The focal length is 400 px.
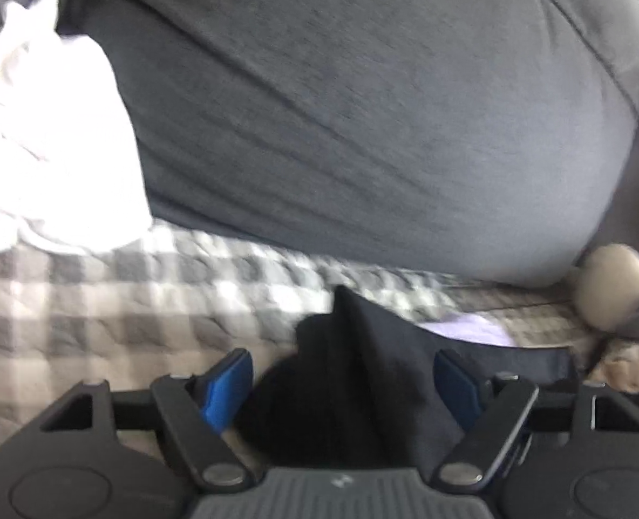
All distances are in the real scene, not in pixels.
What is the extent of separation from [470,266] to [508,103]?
137 millimetres

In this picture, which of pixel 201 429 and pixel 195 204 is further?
pixel 195 204

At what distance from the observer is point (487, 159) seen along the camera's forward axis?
0.269 m

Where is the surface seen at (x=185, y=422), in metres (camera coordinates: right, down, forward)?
(-0.028, 0.034, 0.077)

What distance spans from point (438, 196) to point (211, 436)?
23.3 cm

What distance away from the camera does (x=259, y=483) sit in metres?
0.059

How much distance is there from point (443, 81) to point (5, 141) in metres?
0.247

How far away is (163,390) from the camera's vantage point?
0.298ft

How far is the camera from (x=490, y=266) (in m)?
0.334

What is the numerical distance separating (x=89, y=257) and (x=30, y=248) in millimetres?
29

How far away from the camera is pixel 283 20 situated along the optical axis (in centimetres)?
18.3

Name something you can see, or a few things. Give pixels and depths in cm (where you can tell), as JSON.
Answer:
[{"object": "checked sofa cover", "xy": [78, 293], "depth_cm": 14.7}, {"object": "large grey back cushion", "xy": [348, 98], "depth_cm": 21.2}, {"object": "white crumpled cloth", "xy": [24, 152], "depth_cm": 14.0}, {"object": "folded black garment", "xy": [369, 368]}]

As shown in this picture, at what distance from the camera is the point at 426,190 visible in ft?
0.853

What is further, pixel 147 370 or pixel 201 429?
pixel 147 370

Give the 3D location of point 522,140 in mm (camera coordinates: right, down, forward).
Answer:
(156, -94, 276)

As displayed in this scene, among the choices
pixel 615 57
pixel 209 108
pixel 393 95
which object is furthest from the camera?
pixel 615 57

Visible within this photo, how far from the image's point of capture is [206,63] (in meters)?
0.182

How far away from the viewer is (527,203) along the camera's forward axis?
308 millimetres
